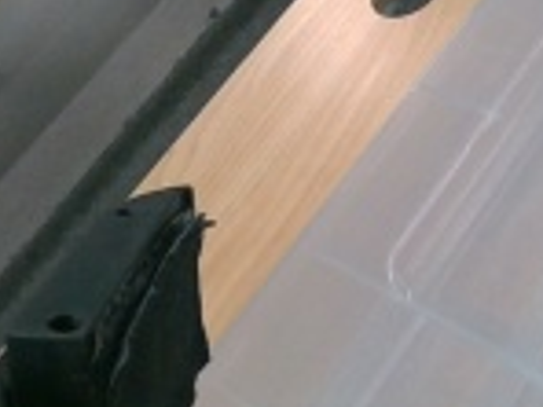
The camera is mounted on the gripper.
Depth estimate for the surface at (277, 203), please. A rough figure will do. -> About 19 inches.
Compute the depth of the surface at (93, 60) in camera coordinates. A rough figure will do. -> About 69 inches.
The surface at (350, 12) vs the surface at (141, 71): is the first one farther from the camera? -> No.
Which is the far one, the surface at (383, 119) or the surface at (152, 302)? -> The surface at (383, 119).
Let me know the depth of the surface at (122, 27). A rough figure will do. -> About 70 inches.
